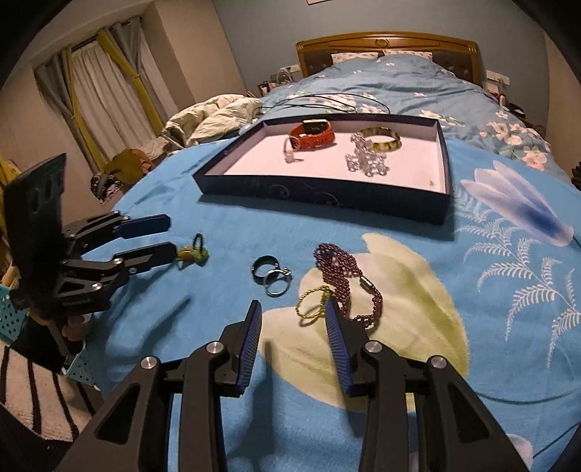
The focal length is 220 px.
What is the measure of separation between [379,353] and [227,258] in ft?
0.502

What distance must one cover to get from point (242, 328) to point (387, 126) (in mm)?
316

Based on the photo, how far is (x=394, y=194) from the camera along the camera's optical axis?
0.155m

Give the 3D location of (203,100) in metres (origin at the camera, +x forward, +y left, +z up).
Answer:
(1.979, 1.012, 1.731)

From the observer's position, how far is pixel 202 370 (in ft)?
0.207

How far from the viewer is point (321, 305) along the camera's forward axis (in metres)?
0.140

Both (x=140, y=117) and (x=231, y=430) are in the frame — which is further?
(x=140, y=117)

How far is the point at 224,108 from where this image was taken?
2.668ft

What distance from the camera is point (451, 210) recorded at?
0.521 ft

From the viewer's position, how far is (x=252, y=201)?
24.1cm

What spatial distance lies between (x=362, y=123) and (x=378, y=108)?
57.6 centimetres

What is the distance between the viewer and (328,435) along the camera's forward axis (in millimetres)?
86

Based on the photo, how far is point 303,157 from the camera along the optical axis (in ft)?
0.910

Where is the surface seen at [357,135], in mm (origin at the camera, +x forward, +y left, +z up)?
(221, -74, 131)

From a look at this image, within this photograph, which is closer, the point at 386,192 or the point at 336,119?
the point at 386,192

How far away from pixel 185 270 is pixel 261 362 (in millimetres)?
122

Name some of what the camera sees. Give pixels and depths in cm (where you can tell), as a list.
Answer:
- green pendant (196, 253): 19.7 cm
- dark blue tray (320, 189): 19.1 cm
- thin gold ring (313, 307)
- purple bead bracelet (345, 280)
- silver ring (277, 282)
- black ring (262, 271)

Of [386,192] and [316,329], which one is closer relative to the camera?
[316,329]
